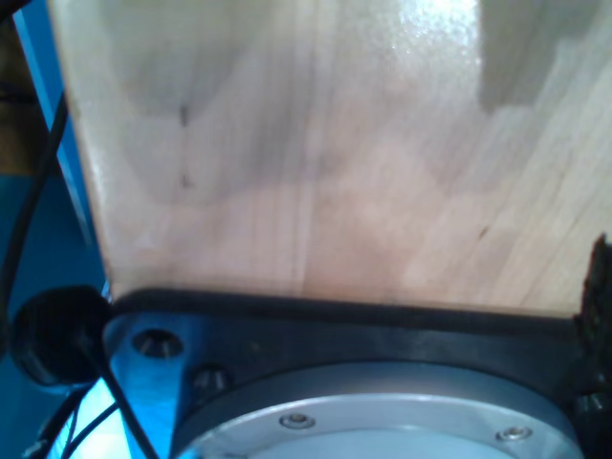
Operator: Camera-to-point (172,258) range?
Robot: 124 mm.
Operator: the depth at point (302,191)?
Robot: 110 mm.
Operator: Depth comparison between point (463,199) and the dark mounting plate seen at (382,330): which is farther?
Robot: The dark mounting plate seen at (382,330).
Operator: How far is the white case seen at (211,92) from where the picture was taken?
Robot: I can't find the white case in this picture.
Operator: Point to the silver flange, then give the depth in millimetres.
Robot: (382,426), 140 mm
